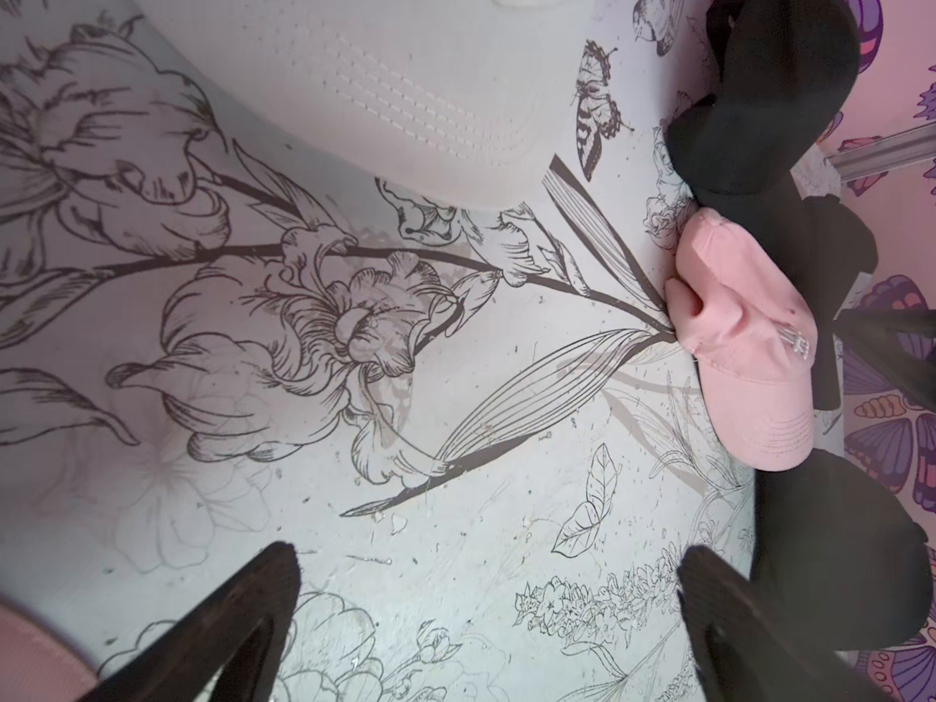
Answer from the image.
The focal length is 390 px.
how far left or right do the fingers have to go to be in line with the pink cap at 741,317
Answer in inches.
6.8 in to the right
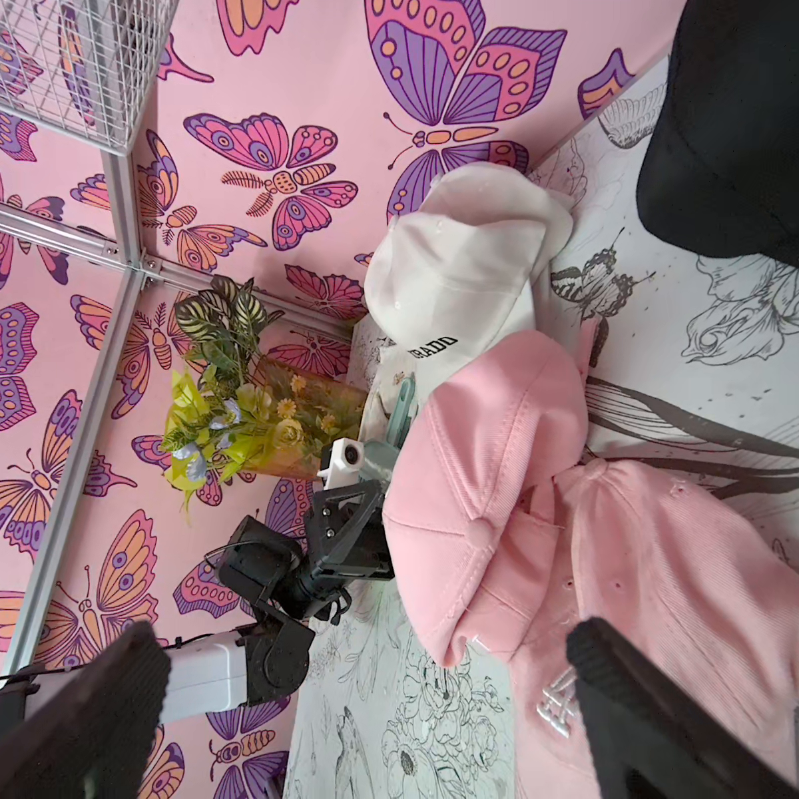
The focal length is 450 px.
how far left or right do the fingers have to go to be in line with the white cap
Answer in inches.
2.7 in to the right
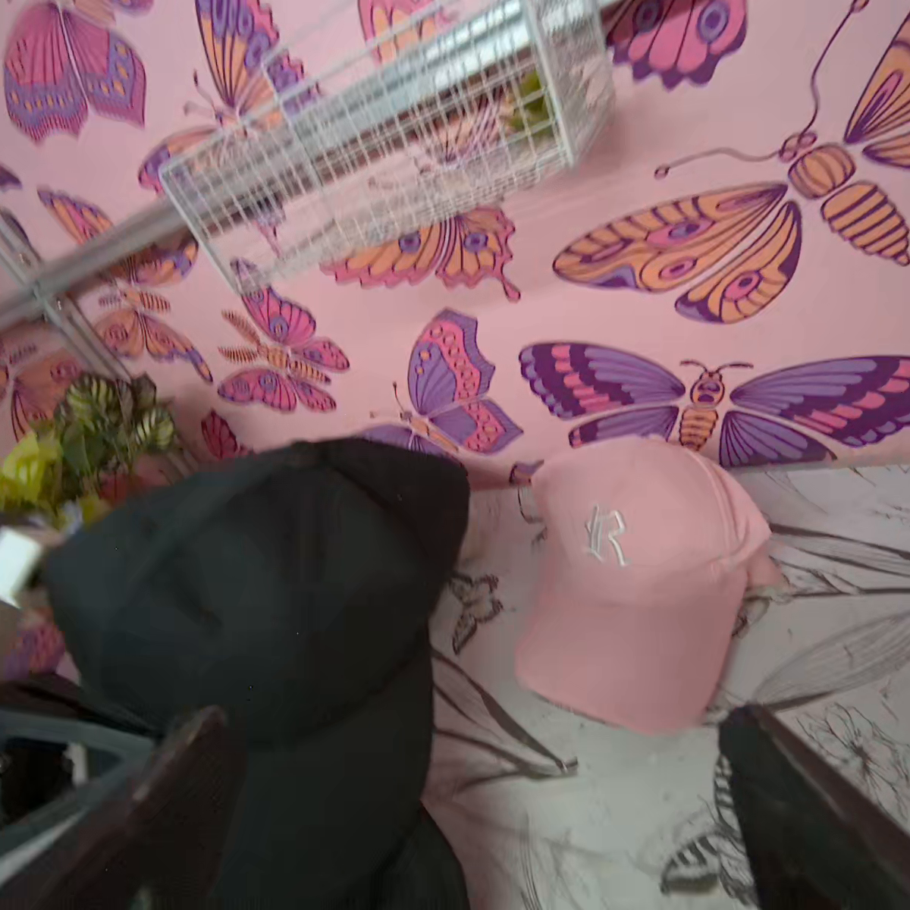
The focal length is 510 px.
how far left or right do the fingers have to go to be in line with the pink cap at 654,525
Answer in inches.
5.0 in to the right
